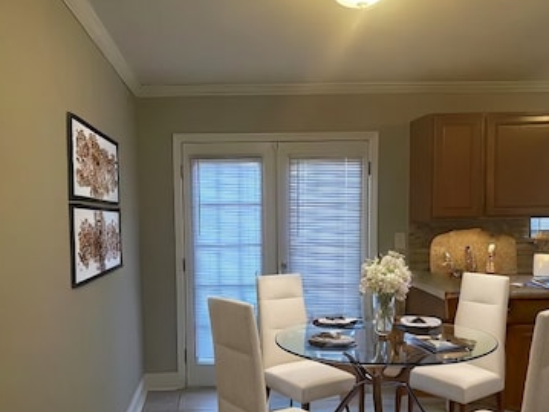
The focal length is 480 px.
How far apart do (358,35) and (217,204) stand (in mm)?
1718

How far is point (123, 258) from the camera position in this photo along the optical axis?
310cm

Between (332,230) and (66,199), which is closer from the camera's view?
(66,199)

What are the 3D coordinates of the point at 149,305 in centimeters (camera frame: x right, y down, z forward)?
(-107, 84, 388)

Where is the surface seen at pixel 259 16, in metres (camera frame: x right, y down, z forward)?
(-0.09, -0.97, 2.51)

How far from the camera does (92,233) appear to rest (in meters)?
2.33

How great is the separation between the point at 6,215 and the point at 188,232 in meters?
2.51

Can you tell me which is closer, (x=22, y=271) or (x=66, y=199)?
(x=22, y=271)

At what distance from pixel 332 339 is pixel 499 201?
2028 millimetres

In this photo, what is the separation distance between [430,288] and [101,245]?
235cm

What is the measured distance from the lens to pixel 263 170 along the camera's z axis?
12.9ft

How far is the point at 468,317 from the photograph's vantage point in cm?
307

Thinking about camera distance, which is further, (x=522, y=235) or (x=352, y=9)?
(x=522, y=235)

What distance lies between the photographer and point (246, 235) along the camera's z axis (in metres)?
3.96

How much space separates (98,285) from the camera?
97.1 inches

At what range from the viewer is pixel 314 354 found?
7.52 feet

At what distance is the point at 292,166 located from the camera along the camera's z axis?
3975 mm

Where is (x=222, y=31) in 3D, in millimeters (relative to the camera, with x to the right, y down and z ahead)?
(-304, -972, 2704)

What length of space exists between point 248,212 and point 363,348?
71.7 inches

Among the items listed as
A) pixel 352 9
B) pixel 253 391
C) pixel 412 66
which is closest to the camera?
pixel 253 391

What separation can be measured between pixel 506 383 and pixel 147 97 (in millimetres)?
3397

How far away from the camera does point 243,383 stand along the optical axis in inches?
74.2

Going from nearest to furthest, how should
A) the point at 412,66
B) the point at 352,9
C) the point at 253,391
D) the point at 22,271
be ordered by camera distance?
the point at 22,271
the point at 253,391
the point at 352,9
the point at 412,66
